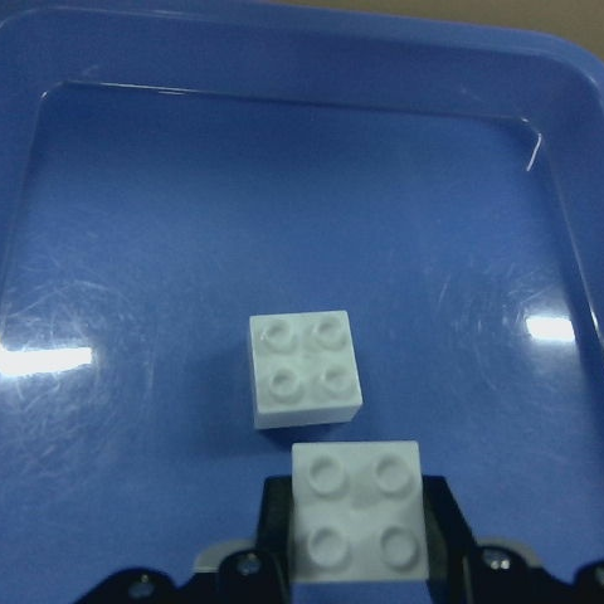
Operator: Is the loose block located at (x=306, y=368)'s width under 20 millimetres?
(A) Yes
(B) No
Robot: B
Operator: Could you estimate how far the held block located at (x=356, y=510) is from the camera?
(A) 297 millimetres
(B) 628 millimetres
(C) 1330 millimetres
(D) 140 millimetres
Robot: D
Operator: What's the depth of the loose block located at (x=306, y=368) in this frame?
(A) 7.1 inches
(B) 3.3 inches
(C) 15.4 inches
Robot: A
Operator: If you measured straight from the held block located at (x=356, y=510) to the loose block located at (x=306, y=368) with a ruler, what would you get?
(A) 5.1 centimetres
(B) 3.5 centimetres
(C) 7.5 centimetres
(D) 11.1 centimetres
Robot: A
